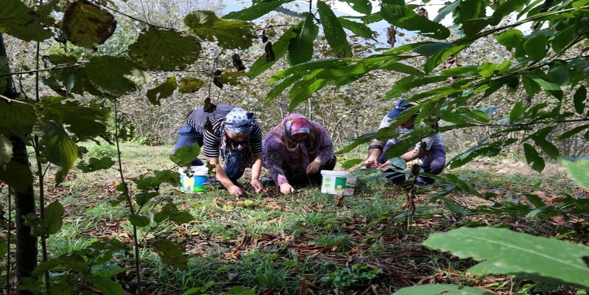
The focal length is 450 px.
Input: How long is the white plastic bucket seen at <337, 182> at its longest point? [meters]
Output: 0.23
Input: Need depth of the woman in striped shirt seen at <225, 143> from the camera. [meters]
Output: 3.40
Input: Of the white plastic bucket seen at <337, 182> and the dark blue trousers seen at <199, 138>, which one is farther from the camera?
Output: dark blue trousers
